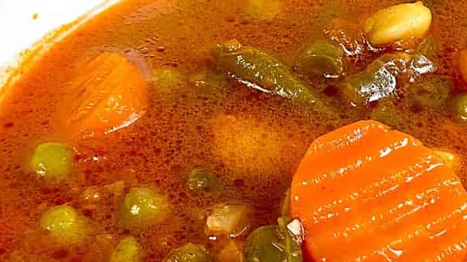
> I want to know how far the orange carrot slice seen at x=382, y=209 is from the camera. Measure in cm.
27.3 centimetres, roughly.
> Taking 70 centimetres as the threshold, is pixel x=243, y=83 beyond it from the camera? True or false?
False.
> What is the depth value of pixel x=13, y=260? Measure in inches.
10.7 inches or so.
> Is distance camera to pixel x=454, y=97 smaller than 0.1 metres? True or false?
False.
